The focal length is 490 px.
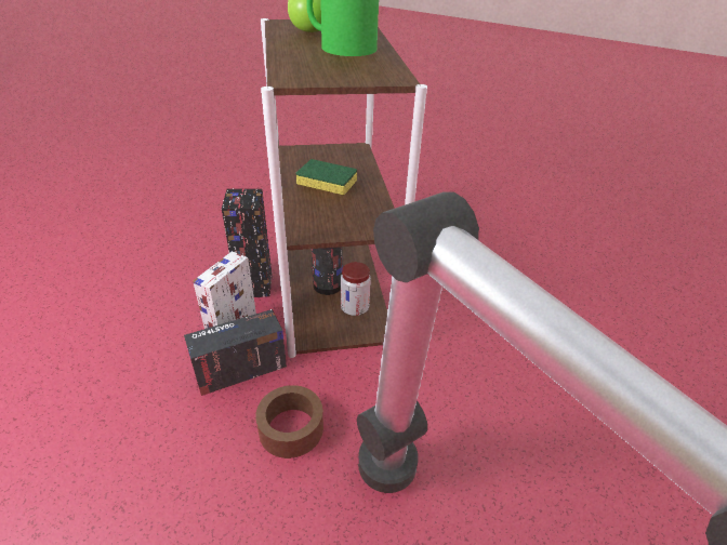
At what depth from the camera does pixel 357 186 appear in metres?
0.953

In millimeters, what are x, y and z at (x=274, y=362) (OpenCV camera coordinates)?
(-164, 166, 912)

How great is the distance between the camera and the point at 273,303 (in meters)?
1.070

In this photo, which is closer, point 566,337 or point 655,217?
point 566,337

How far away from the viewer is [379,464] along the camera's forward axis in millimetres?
740

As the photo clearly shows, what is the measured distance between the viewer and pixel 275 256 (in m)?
1.198

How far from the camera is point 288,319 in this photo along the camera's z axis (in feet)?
2.912

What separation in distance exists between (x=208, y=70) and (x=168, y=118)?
55.6 centimetres

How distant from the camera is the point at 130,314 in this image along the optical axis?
1033 millimetres

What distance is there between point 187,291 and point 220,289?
0.266 meters

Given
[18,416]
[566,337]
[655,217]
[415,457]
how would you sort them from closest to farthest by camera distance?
[566,337] < [415,457] < [18,416] < [655,217]

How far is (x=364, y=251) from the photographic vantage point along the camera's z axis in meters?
1.210

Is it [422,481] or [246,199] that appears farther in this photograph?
[246,199]

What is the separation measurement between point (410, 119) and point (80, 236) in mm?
1206

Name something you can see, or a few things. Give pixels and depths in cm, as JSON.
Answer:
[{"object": "box", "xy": [249, 235], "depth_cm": 97.9}, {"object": "jar", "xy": [355, 288], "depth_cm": 97.9}]

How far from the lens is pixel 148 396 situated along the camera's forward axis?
87.6 centimetres

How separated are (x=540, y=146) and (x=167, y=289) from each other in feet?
4.384

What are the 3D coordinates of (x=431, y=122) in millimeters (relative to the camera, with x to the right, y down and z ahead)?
(259, -573, 1877)
